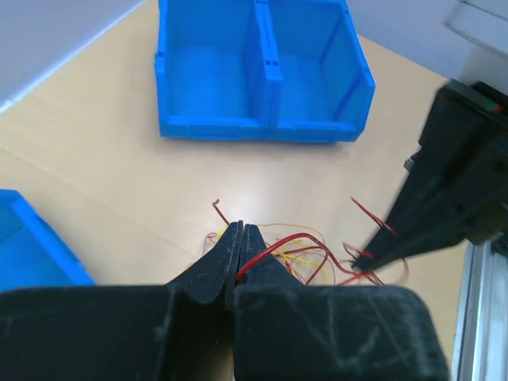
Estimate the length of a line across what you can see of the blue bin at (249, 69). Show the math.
Real size ≈ 30.0 cm
Edges: (155, 71), (369, 71)
Size in the image = 369 - 155 = 214 px
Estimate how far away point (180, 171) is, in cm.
44.9
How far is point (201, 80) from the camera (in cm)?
52.9
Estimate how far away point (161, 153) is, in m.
0.456
